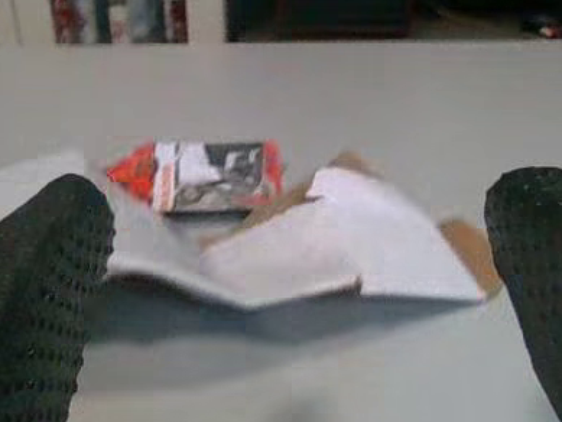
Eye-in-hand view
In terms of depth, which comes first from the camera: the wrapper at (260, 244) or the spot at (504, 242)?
The spot at (504, 242)

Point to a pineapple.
This image doesn't seem to have a pineapple in it.

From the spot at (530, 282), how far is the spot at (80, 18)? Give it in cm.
107.0 cm

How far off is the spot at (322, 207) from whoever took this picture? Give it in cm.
24.6 cm

